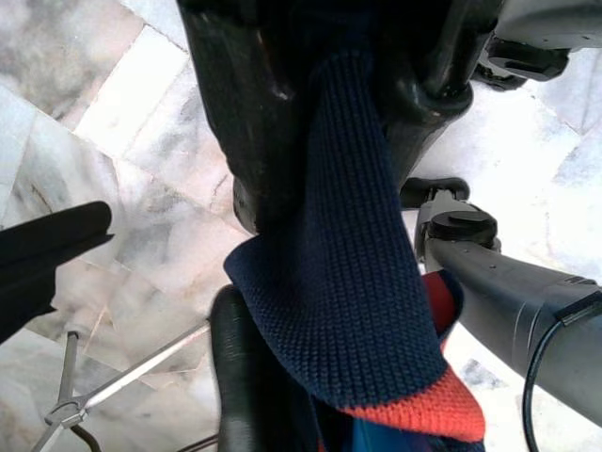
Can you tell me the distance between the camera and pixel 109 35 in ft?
2.546

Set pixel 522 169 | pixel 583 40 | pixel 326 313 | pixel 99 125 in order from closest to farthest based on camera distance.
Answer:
pixel 326 313 < pixel 583 40 < pixel 522 169 < pixel 99 125

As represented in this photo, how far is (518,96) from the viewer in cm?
68.2

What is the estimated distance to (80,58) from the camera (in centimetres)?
79.9

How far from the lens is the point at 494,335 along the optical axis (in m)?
0.297

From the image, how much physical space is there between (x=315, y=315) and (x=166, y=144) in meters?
0.847

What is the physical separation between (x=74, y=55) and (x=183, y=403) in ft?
2.964

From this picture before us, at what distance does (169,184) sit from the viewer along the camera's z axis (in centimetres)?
85.3

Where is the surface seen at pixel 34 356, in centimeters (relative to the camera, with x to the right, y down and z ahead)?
(-75.4, 35.4, 106.8)

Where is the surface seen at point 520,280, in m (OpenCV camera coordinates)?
(0.170, 0.038, 0.293)

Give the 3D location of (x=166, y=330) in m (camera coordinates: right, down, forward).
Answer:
(-0.351, 0.259, 0.985)

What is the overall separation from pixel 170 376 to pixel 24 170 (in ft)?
2.072

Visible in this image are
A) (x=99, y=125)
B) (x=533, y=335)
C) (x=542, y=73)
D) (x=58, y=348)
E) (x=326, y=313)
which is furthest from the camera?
(x=58, y=348)

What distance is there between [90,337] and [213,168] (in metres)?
0.602

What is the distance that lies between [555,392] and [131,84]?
0.867 metres

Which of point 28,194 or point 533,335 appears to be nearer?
point 533,335

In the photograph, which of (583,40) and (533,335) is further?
(583,40)

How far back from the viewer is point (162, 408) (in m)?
1.074

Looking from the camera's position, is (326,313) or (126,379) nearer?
(326,313)

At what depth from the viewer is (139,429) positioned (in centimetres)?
111.3

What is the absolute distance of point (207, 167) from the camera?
32.65 inches

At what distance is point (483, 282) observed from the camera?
32.0 cm
